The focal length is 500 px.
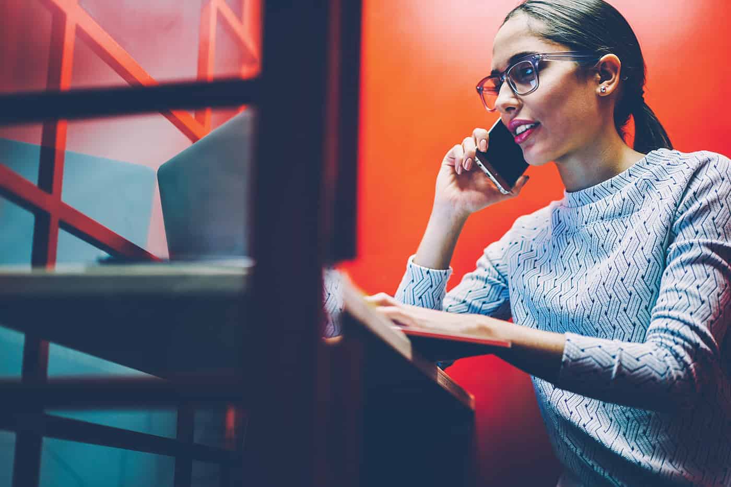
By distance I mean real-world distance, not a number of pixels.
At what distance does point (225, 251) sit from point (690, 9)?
4.91 ft

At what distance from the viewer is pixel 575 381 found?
713 millimetres

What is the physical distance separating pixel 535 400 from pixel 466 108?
0.92 metres

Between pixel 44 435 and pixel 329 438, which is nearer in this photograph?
pixel 329 438

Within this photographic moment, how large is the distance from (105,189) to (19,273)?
1.03 meters

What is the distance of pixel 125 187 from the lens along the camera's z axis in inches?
53.7

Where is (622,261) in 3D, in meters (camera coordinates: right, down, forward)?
(0.50, 0.04, 0.96)

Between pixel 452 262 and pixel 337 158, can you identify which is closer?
pixel 337 158

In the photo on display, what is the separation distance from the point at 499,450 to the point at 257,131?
142 cm

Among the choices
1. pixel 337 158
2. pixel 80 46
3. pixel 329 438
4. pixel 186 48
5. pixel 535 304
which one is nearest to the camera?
pixel 337 158

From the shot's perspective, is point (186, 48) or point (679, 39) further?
point (186, 48)

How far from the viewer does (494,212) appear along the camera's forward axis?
154 centimetres

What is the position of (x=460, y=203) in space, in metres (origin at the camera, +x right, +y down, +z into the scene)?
(0.24, -0.10, 1.24)

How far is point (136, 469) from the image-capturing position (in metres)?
1.41

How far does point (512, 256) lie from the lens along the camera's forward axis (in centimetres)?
124

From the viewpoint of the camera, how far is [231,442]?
173 cm

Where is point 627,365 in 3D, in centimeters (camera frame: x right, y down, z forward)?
(38, 18, 72)

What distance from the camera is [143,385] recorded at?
0.32 metres

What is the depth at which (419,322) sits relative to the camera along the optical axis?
681 millimetres

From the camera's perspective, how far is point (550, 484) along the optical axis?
4.65 ft

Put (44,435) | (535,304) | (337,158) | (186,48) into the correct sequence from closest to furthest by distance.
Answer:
(337,158)
(44,435)
(535,304)
(186,48)

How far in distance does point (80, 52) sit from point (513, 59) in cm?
113

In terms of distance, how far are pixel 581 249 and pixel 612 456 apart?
42cm
